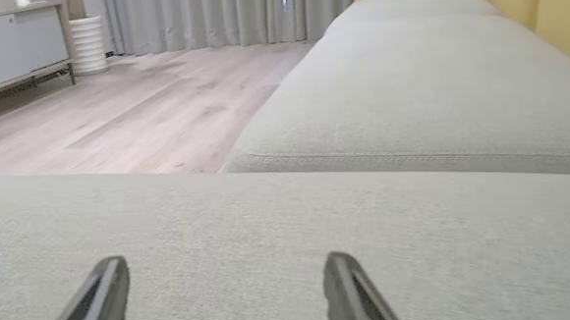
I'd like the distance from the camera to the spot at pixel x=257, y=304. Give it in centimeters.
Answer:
about 26.6 cm
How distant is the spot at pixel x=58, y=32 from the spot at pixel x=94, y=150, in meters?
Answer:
about 1.475 m
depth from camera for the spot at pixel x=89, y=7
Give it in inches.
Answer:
about 152.6 in
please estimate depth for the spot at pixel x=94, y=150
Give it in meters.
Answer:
about 1.792 m
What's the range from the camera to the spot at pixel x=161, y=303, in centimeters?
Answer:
about 27.0 cm
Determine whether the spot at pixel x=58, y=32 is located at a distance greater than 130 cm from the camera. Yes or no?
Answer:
yes
